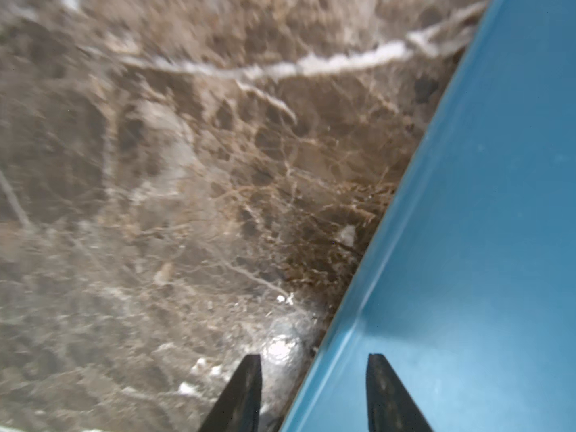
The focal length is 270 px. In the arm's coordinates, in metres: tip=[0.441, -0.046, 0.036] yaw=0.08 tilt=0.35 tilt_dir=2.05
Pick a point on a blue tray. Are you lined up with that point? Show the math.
Blue tray: at (525, 294)
Going straight down, the gripper lands at: (318, 343)
Offset right in the picture ~ 0.076 m
Offset up in the picture ~ 0.022 m
Picture right, in the arm's axes = (cos(yaw), sin(yaw)) = (cos(0.08), sin(0.08)) = (0.997, 0.080)
Picture up, in the arm's axes = (-sin(yaw), cos(yaw)) = (-0.080, 0.997)
Move = offset right * picture right + offset up * picture up = 0.076 * (0.997, 0.080) + 0.022 * (-0.080, 0.997) = (0.074, 0.028) m
New position = tip + move = (0.441, -0.046) + (0.074, 0.028) = (0.515, -0.018) m
Length of the move = sqrt(0.074**2 + 0.028**2) = 0.079 m
Lined up (within 0.02 m)? 0.079 >= 0.02, so no
